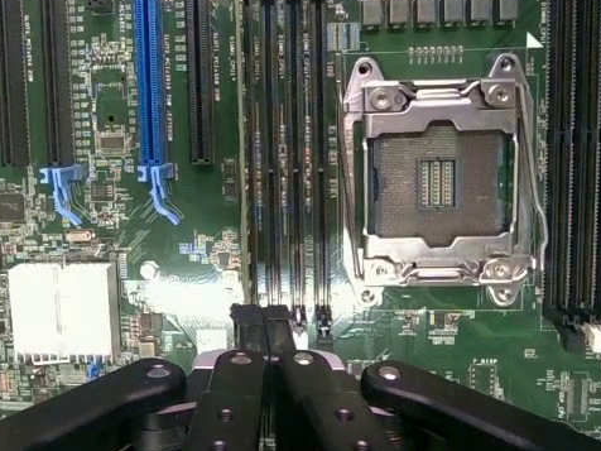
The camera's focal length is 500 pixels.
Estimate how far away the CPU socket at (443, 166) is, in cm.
20.3
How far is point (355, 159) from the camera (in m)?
0.205
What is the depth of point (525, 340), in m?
0.207
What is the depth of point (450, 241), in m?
0.203
